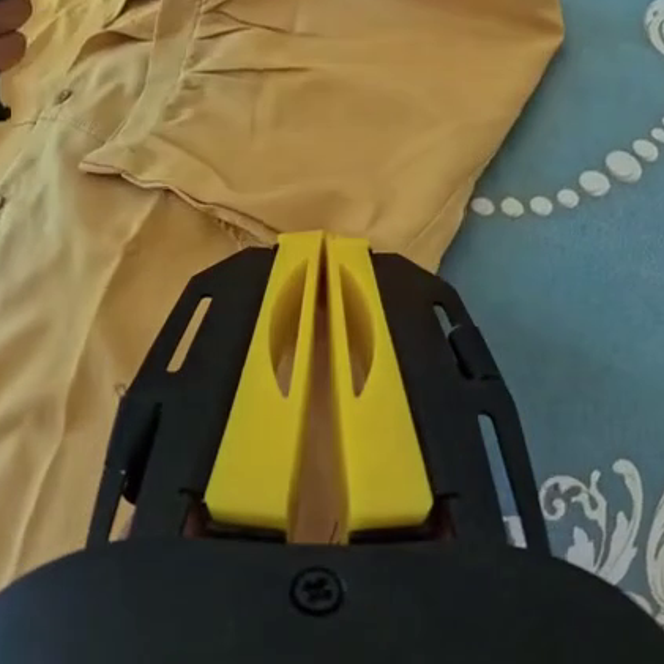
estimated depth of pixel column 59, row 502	19.1 cm
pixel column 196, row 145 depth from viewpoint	21.2 cm
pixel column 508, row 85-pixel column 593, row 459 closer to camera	pixel column 593, row 459
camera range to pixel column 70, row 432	19.9 cm
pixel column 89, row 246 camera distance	22.5 cm
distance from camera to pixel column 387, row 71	21.3 cm
